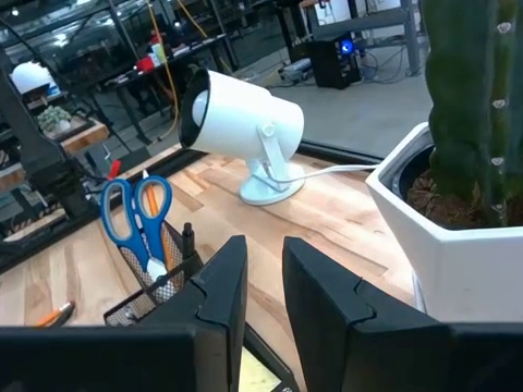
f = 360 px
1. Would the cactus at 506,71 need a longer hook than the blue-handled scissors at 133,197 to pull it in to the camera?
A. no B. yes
A
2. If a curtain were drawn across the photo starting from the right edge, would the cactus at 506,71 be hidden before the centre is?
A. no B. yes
B
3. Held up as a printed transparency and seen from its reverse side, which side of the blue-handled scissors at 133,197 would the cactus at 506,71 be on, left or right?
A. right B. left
B
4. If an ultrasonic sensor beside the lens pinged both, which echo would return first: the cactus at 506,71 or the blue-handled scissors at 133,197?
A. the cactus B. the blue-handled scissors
A
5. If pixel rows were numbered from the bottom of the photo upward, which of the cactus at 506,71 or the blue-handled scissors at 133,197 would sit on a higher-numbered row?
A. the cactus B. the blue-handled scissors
A
